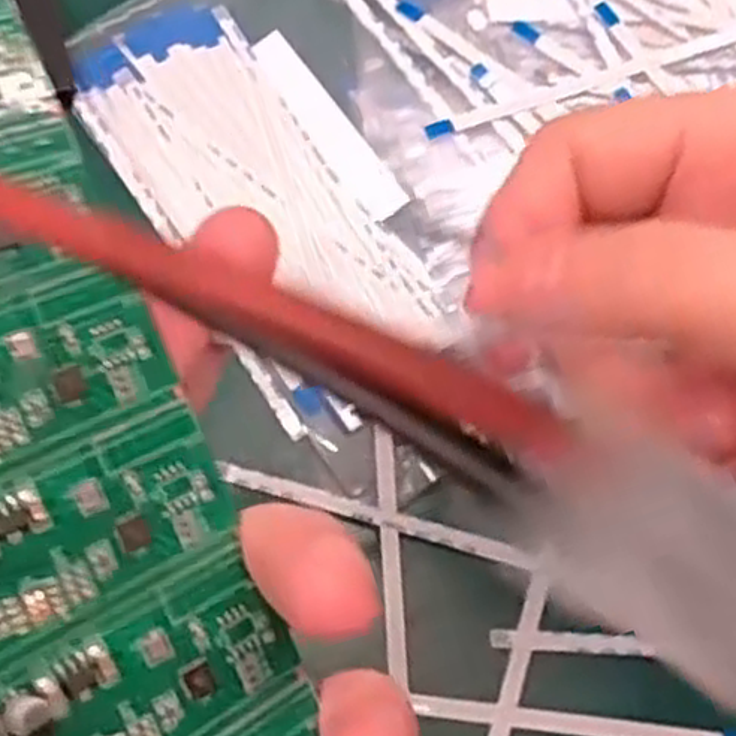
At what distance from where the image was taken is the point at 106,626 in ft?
0.448

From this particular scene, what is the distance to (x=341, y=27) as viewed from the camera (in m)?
0.292

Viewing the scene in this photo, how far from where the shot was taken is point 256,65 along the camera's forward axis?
0.290 meters

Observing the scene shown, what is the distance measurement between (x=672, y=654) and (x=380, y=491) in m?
0.075

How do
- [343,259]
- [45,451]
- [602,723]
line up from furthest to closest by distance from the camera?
[343,259] → [602,723] → [45,451]

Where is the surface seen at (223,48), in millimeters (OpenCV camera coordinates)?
(-41, -91, 292)

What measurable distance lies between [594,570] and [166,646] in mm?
135

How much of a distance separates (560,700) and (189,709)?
125 mm

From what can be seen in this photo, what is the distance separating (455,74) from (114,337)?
0.169 metres

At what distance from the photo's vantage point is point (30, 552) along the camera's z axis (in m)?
0.132

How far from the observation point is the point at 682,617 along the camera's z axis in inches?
9.69

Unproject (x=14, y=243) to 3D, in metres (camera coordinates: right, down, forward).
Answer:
(-0.048, -0.017, 0.139)

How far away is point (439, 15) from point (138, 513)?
0.197m

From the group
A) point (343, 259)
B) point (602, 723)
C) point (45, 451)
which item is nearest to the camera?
point (45, 451)

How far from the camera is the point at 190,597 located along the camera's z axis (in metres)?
0.144

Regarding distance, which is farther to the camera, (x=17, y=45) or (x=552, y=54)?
(x=552, y=54)

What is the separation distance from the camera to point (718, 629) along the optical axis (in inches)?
9.63

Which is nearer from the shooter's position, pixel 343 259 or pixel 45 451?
pixel 45 451

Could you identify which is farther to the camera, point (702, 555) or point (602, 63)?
point (602, 63)

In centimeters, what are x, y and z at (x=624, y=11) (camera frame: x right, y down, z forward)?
(7.1, -10.0, 29.2)

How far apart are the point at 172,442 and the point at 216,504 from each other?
11 millimetres

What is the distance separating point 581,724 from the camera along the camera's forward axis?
0.240 m

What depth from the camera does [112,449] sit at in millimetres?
142
